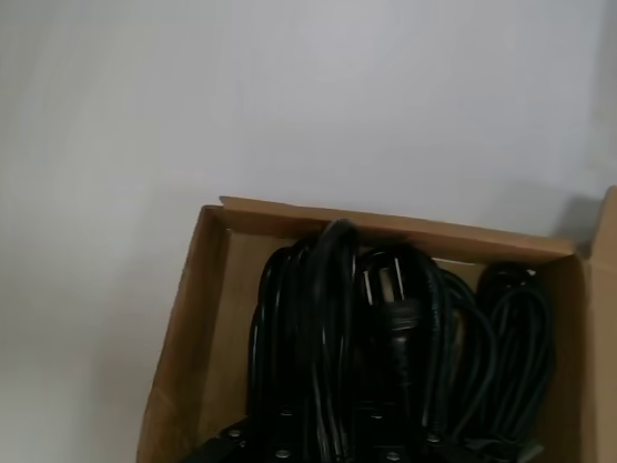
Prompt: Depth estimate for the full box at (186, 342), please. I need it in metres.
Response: Somewhere near 0.217 metres.

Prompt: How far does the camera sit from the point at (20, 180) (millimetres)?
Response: Its depth is about 250 millimetres.

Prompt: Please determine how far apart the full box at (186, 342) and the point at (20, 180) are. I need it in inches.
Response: Just about 5.6 inches.

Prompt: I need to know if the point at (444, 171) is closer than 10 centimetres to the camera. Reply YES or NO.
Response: NO.

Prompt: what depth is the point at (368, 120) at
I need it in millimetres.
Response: Maybe 273 millimetres.

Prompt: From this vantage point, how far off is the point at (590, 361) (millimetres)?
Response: The camera is 210 millimetres from the point at (590, 361).

